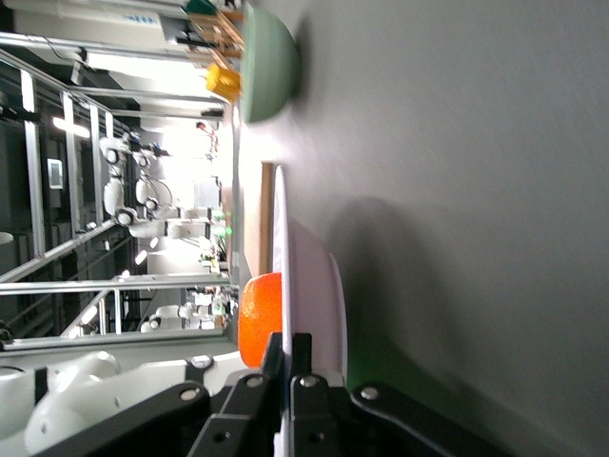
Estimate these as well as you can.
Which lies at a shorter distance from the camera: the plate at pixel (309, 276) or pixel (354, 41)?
plate at pixel (309, 276)
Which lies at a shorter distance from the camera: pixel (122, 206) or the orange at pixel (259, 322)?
orange at pixel (259, 322)
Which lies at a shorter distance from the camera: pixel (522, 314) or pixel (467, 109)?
pixel (522, 314)
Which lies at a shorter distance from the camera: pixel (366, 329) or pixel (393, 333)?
pixel (393, 333)
